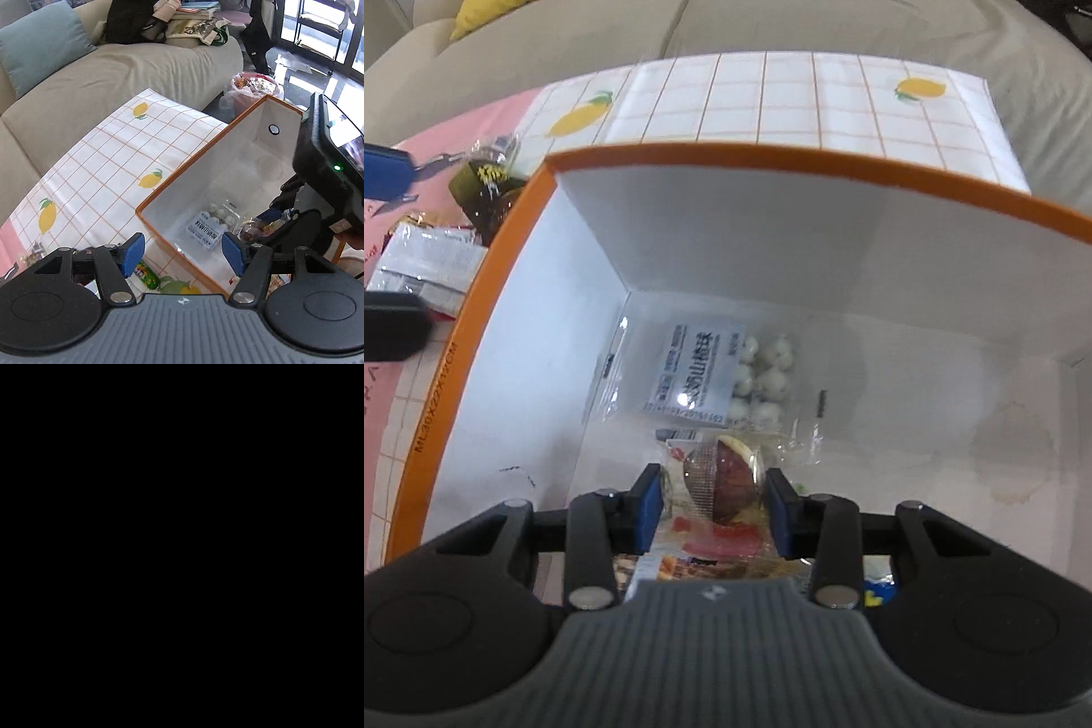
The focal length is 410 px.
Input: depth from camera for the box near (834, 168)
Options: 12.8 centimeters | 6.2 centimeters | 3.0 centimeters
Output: 12.8 centimeters
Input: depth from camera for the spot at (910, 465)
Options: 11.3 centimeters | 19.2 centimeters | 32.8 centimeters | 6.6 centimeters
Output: 19.2 centimeters
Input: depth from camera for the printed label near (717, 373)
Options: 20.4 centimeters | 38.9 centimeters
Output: 20.4 centimeters
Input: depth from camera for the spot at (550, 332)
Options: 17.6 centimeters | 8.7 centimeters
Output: 17.6 centimeters
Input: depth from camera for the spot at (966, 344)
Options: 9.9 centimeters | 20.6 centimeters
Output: 20.6 centimeters
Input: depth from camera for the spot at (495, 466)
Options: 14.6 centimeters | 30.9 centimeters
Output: 14.6 centimeters
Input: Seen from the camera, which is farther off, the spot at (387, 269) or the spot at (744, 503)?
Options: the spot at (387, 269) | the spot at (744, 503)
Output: the spot at (387, 269)
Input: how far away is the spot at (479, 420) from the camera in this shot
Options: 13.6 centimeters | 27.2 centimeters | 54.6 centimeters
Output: 13.6 centimeters
